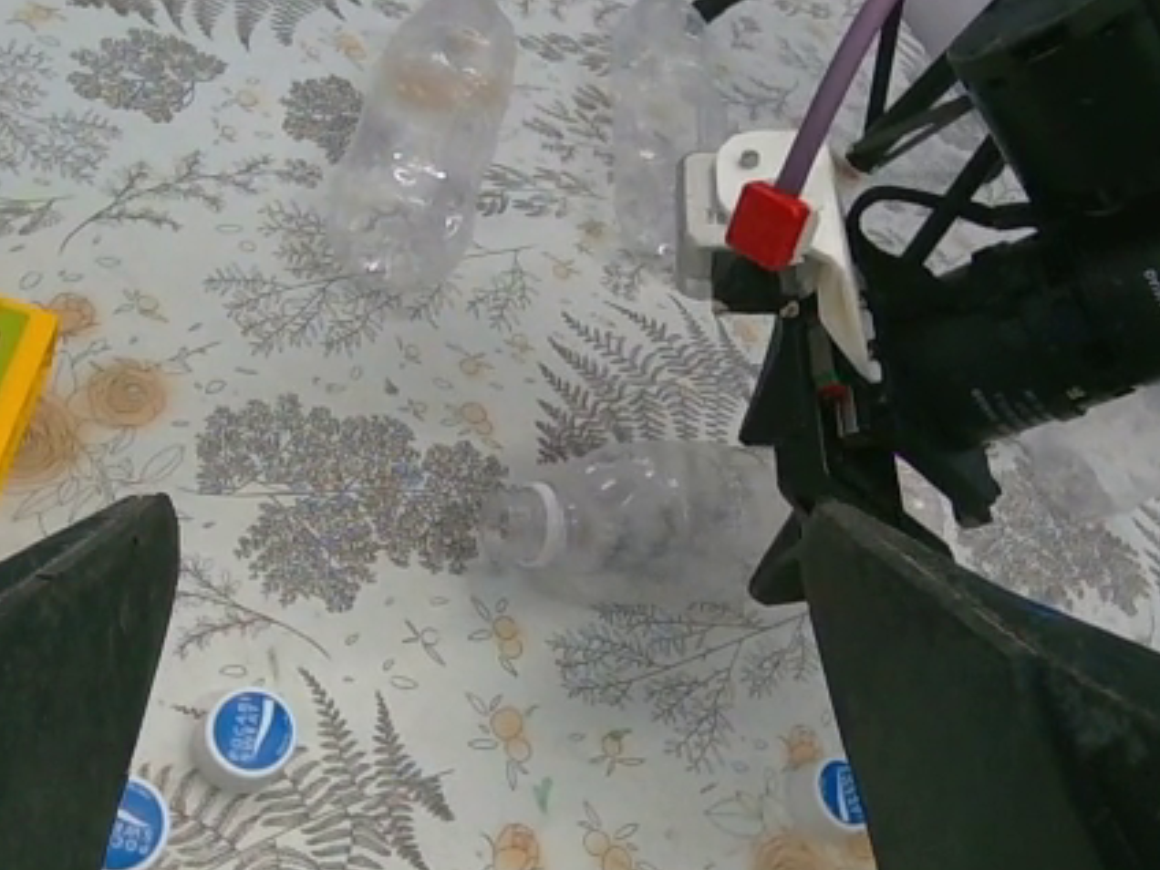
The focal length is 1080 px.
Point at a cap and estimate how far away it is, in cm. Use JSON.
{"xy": [244, 740], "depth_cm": 32.8}
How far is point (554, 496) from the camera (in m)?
0.451
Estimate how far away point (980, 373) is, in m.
0.324
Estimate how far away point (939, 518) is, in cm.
55.2
